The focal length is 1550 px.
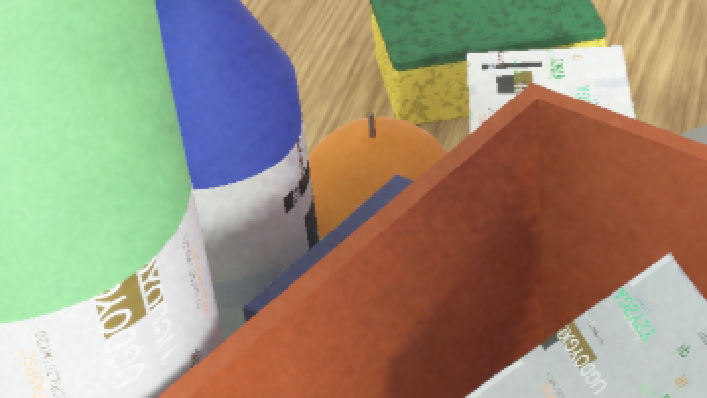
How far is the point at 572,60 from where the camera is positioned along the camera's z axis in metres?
0.619

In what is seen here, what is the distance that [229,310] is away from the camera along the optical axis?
51.4 centimetres

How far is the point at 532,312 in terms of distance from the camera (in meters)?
0.531

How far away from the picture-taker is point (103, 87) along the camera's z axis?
348mm

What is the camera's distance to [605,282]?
507 millimetres
